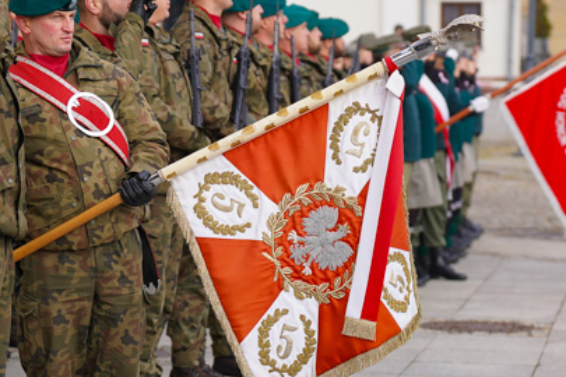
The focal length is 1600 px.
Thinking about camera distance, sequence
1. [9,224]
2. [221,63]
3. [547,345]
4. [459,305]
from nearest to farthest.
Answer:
[9,224], [221,63], [547,345], [459,305]

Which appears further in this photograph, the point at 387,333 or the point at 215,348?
the point at 215,348

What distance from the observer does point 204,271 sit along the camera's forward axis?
19.1 feet

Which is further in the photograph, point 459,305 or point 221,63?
point 459,305

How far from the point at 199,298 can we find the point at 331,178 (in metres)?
2.61

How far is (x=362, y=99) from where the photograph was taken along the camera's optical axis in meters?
6.06

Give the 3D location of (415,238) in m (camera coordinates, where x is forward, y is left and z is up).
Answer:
(13.41, -1.12, -0.42)

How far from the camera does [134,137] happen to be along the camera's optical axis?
6.09 meters

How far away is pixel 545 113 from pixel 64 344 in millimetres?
8529

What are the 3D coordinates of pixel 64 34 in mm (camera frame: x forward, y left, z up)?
(5856, 791, 560)

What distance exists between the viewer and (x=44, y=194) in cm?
585

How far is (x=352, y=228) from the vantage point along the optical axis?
5.97 m

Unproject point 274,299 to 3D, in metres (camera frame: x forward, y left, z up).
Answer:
(5.88, 0.03, -0.41)

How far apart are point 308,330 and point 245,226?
0.45 meters

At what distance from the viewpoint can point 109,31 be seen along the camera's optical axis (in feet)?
22.4

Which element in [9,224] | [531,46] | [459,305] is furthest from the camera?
[531,46]

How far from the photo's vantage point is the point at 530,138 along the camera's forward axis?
13.7m

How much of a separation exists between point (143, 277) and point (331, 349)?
0.79 meters

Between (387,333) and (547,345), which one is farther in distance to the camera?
(547,345)

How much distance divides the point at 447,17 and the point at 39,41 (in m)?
44.7

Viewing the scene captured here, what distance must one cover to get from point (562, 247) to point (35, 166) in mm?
11124

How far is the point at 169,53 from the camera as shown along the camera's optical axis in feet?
25.1

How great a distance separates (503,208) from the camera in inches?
801
